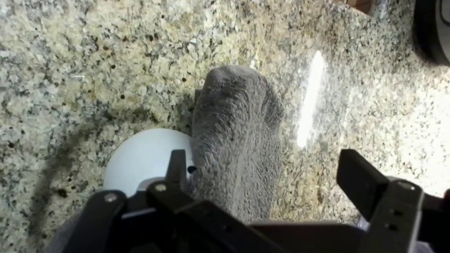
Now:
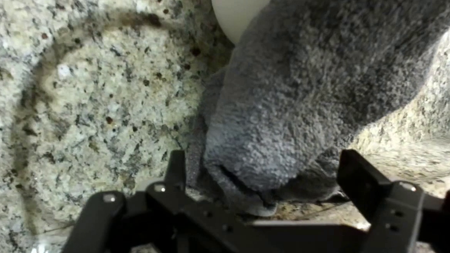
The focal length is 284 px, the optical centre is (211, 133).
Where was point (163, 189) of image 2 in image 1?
on the gripper
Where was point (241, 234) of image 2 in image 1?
on the gripper
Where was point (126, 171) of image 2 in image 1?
out of view
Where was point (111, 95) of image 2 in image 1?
[14, 244]
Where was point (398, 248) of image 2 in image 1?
on the gripper
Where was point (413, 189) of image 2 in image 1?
on the gripper
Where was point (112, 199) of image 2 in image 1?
on the gripper
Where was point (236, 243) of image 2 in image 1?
on the gripper
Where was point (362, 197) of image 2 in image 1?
on the gripper
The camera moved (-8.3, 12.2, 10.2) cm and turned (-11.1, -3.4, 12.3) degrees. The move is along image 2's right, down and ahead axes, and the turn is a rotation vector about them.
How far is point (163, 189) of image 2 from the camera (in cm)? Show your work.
In image 1: it moves with the camera, so can't triangulate
Depth by eye ≈ 11.4 cm
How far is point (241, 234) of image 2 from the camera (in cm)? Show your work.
In image 1: it moves with the camera, so can't triangulate
Depth by eye ≈ 8.2 cm
